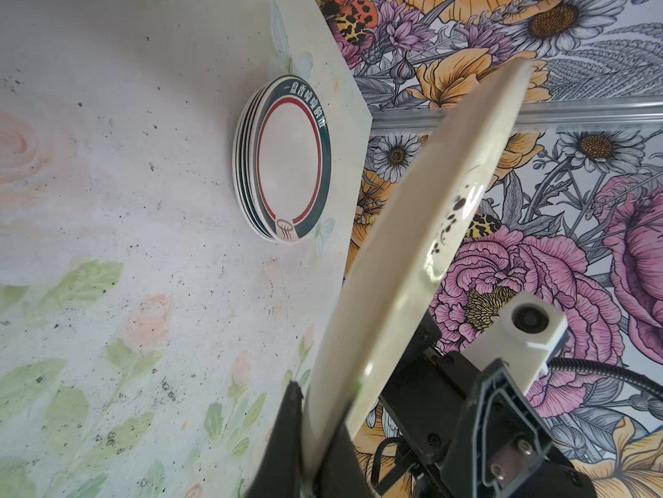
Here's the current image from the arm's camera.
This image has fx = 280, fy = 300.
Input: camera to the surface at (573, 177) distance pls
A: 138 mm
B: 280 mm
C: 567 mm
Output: C
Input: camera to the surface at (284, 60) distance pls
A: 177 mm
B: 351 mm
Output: B
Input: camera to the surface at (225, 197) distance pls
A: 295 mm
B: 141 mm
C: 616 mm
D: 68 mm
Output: A
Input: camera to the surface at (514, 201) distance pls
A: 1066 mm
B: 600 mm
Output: B
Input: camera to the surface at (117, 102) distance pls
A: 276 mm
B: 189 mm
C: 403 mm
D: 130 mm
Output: B
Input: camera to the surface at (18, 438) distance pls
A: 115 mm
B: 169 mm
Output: B
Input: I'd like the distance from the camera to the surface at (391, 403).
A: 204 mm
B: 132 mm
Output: A
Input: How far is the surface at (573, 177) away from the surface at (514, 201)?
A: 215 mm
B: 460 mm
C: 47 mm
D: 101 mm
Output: D
